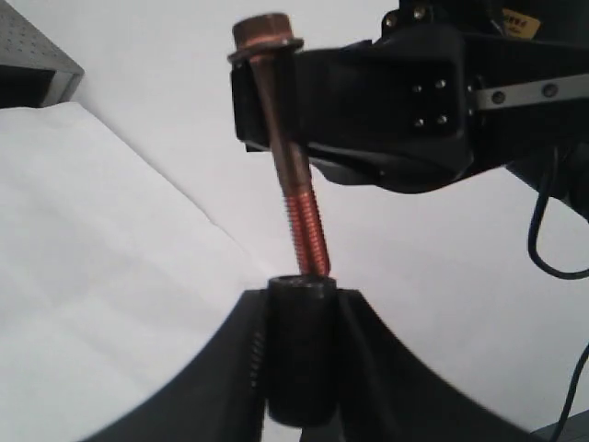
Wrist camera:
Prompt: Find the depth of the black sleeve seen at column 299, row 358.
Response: 4 inches.

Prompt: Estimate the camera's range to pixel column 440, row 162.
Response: 6 inches.

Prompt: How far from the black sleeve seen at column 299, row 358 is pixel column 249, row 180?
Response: 27 inches.

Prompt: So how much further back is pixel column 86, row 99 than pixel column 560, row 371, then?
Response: 6 inches.

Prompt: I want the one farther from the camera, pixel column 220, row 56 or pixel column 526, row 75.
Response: Pixel column 220, row 56.

